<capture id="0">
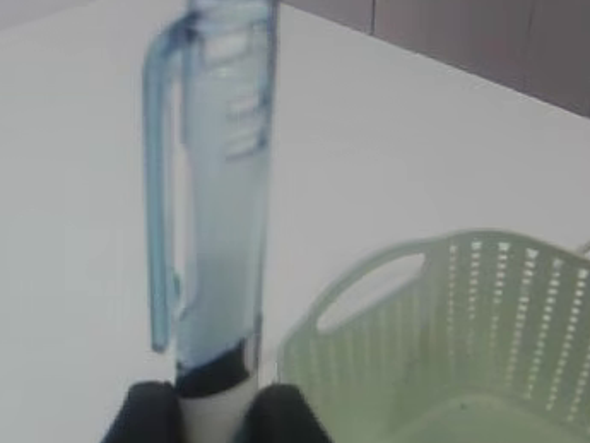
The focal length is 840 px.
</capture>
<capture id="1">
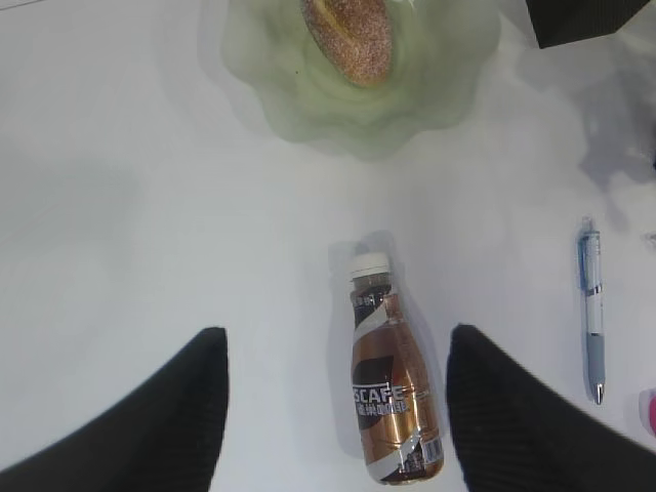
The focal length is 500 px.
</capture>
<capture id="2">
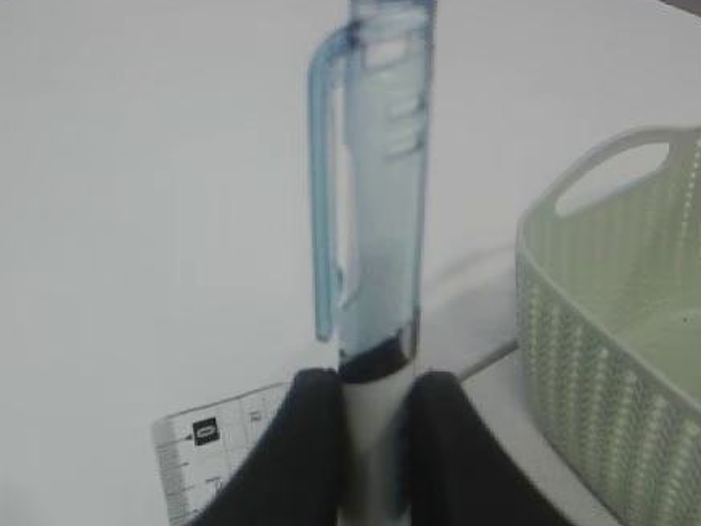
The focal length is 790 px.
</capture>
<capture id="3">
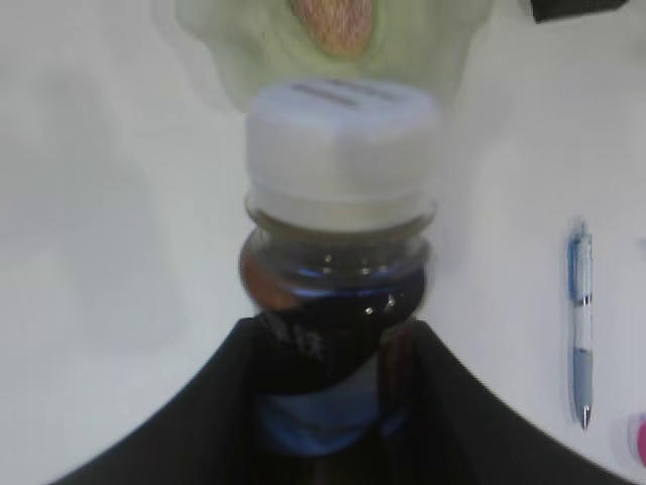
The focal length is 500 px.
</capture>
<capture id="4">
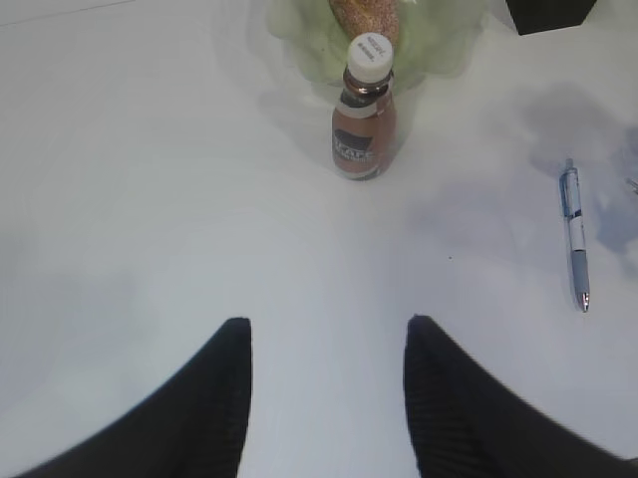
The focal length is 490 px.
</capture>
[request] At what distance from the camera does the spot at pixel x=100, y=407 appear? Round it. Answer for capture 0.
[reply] 42 cm.
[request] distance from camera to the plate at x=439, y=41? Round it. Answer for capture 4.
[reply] 53 cm.
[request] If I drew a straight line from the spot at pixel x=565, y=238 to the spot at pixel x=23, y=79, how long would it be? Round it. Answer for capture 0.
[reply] 47 cm.
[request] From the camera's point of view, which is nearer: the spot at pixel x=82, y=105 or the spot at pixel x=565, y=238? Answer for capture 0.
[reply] The spot at pixel x=565, y=238.
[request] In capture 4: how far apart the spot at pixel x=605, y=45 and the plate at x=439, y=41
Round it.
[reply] 18 cm.
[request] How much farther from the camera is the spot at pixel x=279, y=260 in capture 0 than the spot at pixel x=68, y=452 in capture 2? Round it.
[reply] 20 cm.
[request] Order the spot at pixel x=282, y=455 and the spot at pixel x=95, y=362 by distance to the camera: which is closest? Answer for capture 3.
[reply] The spot at pixel x=282, y=455.
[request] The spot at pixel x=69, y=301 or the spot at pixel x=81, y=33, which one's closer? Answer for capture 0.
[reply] The spot at pixel x=69, y=301.
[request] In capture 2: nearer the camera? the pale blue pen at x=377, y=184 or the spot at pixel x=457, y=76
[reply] The pale blue pen at x=377, y=184.
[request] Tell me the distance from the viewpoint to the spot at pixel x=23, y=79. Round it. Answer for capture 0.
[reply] 74 cm.
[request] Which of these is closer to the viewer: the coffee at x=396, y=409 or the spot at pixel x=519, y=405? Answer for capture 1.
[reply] The spot at pixel x=519, y=405.
